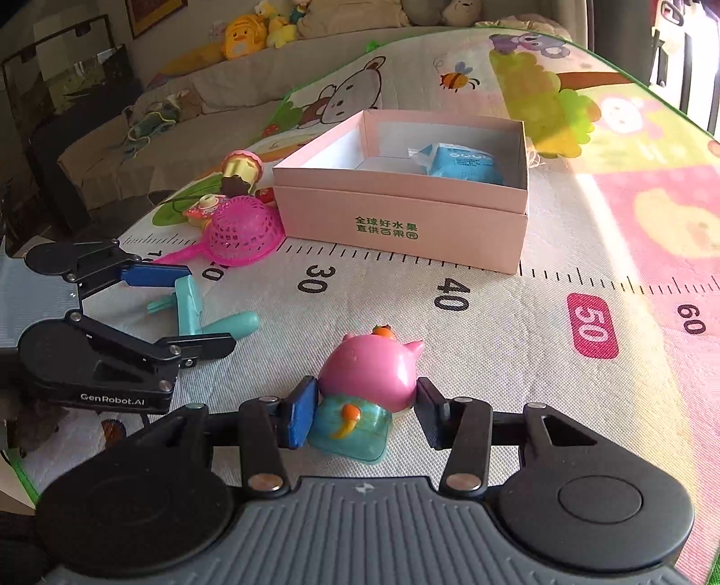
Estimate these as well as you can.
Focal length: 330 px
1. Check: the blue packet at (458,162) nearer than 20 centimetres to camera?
no
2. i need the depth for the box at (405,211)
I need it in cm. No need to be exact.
23 centimetres
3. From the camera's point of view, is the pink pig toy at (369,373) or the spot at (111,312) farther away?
the spot at (111,312)
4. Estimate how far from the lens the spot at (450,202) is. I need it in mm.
215 millimetres
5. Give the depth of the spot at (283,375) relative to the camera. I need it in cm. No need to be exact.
19 centimetres
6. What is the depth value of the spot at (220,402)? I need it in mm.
183 millimetres
